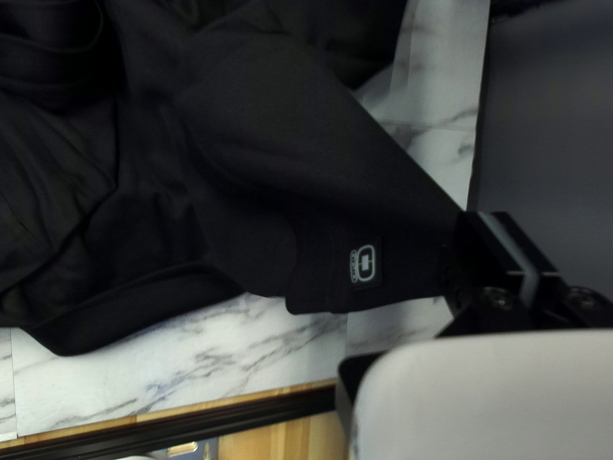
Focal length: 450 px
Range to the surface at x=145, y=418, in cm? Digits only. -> 40.9
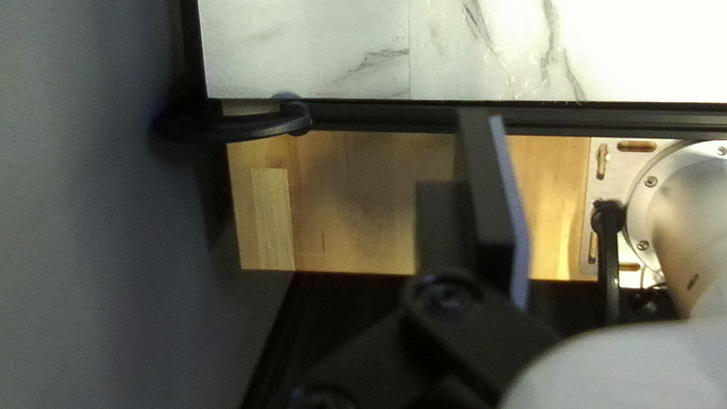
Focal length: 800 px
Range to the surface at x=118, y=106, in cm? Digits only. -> 55.3
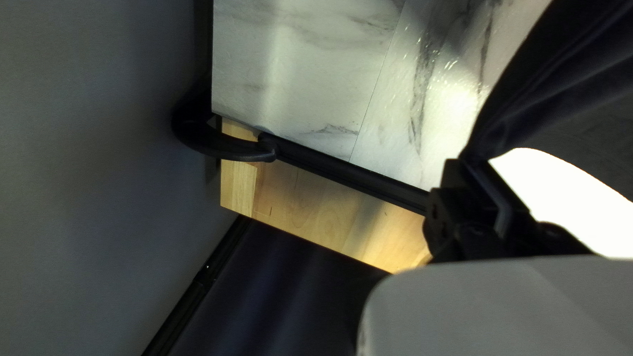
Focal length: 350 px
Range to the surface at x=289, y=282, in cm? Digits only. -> 70.5
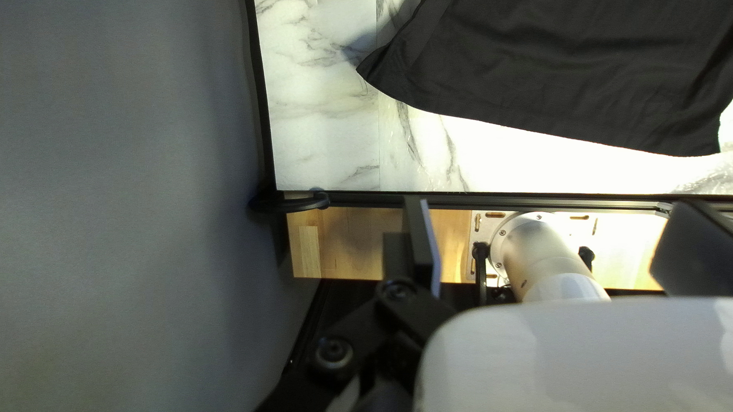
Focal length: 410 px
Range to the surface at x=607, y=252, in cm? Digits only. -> 62.3
